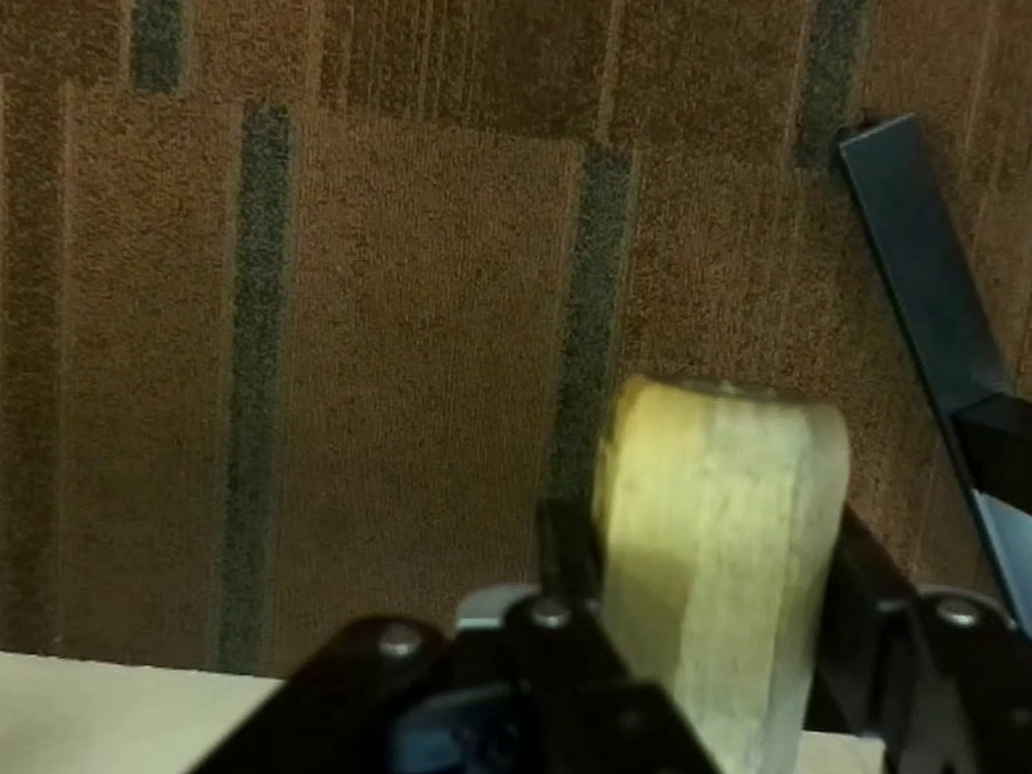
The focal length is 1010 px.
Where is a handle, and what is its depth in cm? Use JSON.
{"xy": [719, 495], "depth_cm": 13.9}
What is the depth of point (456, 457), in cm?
104.5
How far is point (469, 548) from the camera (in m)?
1.063
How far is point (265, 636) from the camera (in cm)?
108.5
